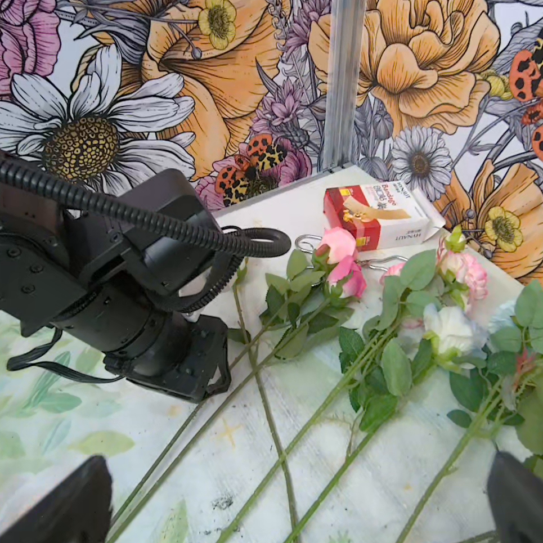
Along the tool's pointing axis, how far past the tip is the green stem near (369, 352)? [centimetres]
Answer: 26.9cm
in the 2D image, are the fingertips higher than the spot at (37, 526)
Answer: yes
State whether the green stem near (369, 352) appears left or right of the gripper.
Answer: right
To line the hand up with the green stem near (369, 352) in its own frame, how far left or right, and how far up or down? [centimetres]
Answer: right: 7.7cm and down: 19.2cm
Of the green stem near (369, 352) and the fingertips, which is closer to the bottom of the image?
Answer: the fingertips
